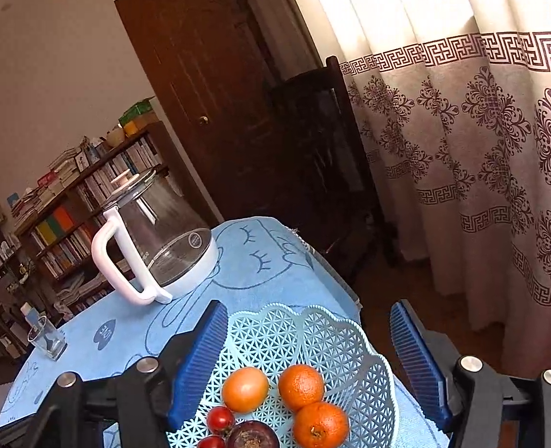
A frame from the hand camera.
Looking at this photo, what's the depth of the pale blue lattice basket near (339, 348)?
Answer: 21.3 cm
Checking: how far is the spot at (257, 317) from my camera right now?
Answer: 26.2 cm
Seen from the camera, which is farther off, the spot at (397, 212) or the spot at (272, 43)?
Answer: The spot at (272, 43)
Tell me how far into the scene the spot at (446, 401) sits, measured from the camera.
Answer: 5.8 cm
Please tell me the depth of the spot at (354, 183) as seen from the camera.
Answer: 118.7 cm
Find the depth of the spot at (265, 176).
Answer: 206.2 cm
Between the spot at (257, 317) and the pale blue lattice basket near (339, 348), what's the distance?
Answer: 8.2 cm
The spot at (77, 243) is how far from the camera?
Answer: 199.2 cm
